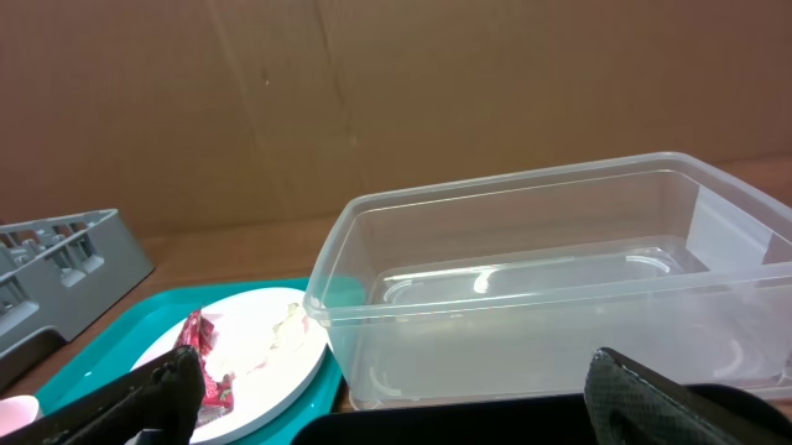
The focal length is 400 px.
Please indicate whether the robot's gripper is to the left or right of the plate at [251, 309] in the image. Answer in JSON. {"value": "right"}
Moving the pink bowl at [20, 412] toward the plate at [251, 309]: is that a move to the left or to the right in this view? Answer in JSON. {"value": "right"}
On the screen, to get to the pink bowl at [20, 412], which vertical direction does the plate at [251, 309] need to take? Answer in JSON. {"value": "down"}
